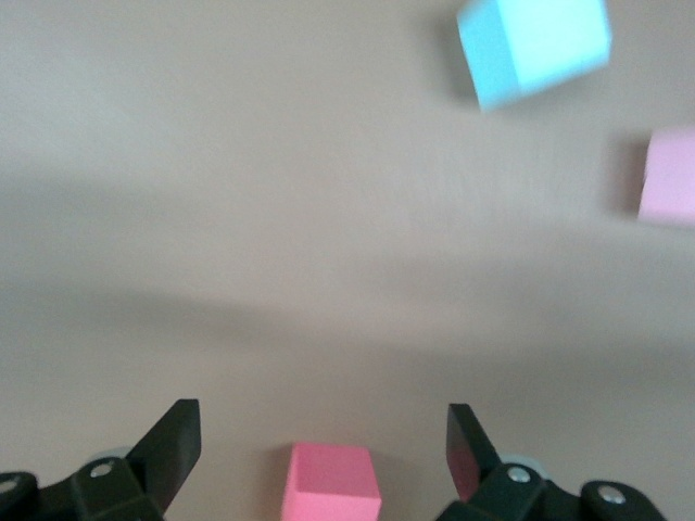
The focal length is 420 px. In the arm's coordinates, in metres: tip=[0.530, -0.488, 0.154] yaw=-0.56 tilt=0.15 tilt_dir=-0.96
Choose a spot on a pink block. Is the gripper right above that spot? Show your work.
Pink block: at (667, 203)
Where the gripper would land: (308, 321)
Gap right in the picture ≈ 0.264 m
Gap up in the picture ≈ 0.082 m
Picture right, in the arm's axes = (cos(yaw), sin(yaw)) = (cos(-0.56), sin(-0.56)) = (0.847, -0.531)
Picture up, in the arm's axes = (-sin(yaw), cos(yaw)) = (0.531, 0.847)
Move = gap right * picture right + gap up * picture up = 0.264 * (0.847, -0.531) + 0.082 * (0.531, 0.847) = (0.267, -0.071) m
Goal = tip + move = (0.530, -0.488) + (0.267, -0.071) = (0.797, -0.559) m
Length of the move = sqrt(0.267^2 + (-0.071)^2) = 0.276 m
Lined up (within 0.02 m)? 0.276 >= 0.02, so no
